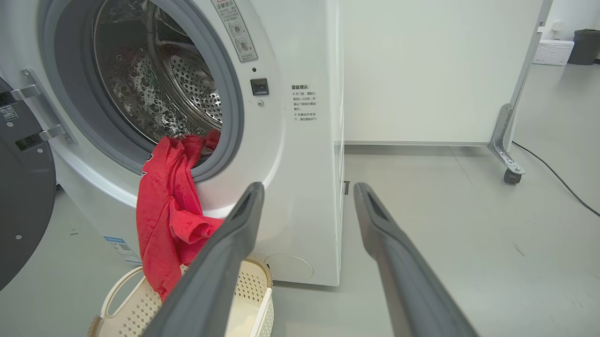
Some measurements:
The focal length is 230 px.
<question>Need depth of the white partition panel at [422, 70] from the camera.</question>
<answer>Close to 28.2in.</answer>
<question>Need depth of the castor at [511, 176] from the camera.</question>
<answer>Close to 27.5in.</answer>
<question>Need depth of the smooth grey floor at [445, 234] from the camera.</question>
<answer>Close to 23.1in.</answer>
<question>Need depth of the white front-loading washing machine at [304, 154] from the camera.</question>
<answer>Close to 12.0in.</answer>
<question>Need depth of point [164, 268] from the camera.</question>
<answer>Close to 15.4in.</answer>
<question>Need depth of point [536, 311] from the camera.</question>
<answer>Close to 16.1in.</answer>
